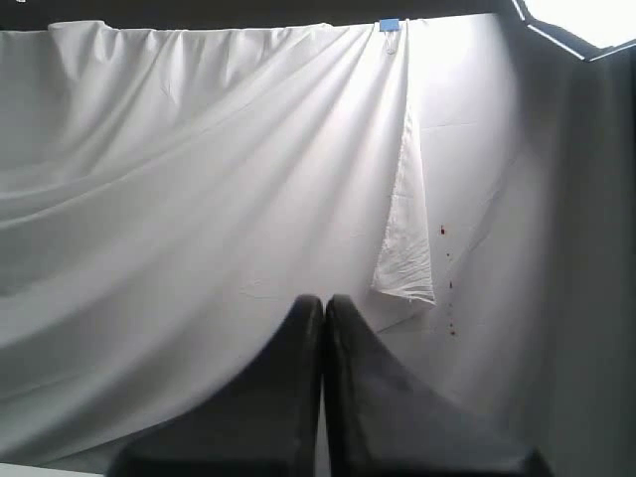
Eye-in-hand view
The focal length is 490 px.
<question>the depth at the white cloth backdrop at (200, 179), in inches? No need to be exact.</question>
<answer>Roughly 50 inches from the viewpoint.</answer>
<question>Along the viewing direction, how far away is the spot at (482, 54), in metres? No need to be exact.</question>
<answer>Its depth is about 1.22 metres.</answer>
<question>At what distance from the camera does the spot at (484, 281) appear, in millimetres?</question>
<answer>About 1182 millimetres.</answer>
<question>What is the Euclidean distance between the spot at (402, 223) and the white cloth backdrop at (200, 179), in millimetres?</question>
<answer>About 529 millimetres apart.</answer>
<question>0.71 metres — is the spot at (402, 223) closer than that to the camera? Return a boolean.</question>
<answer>false</answer>
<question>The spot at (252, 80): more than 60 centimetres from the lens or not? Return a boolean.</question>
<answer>true</answer>
